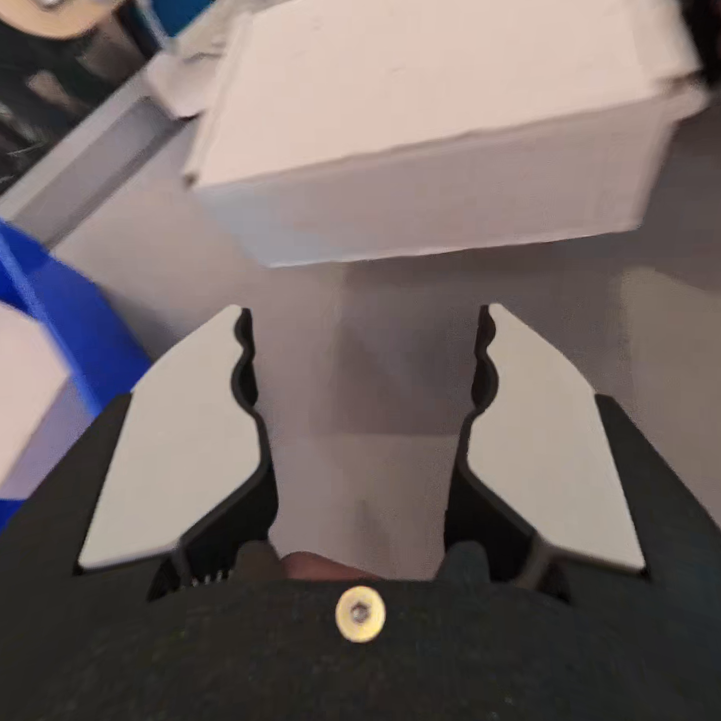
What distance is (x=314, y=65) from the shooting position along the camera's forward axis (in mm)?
149

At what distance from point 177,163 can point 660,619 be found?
48.7 centimetres

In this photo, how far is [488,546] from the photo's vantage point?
0.234 ft

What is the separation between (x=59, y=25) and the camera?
30.6cm

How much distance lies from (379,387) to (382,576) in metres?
0.100

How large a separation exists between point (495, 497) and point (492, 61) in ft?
0.422

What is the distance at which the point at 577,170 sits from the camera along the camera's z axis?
0.391 feet

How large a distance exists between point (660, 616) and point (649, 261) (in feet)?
0.703

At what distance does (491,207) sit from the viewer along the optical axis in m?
0.136

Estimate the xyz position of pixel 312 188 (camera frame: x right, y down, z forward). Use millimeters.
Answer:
(-17, -61, 139)

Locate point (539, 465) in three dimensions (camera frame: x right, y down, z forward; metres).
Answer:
(0.032, 0.019, 0.073)

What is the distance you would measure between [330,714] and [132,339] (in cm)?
34.1

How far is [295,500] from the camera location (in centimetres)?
24.4

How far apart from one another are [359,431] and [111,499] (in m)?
0.180

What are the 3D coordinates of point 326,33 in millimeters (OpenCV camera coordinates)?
(-13, -133, 154)

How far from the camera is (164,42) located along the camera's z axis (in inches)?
16.53

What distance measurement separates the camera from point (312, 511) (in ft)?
0.780

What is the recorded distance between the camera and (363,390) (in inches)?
9.82
